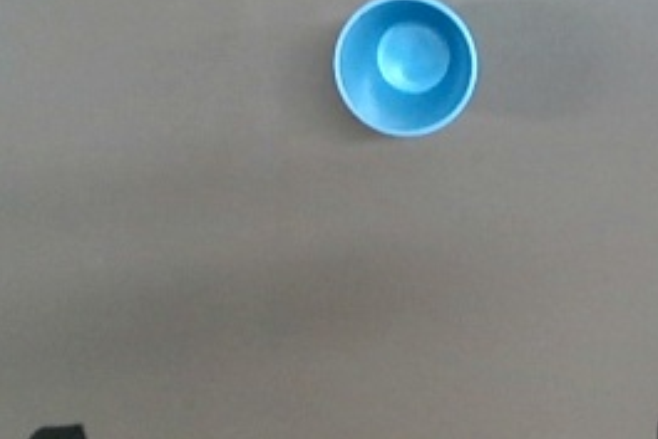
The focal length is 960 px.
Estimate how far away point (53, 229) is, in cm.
65.1
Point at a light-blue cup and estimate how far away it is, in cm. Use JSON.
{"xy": [408, 53], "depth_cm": 61.1}
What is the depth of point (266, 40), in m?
0.637
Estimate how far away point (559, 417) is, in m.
0.649
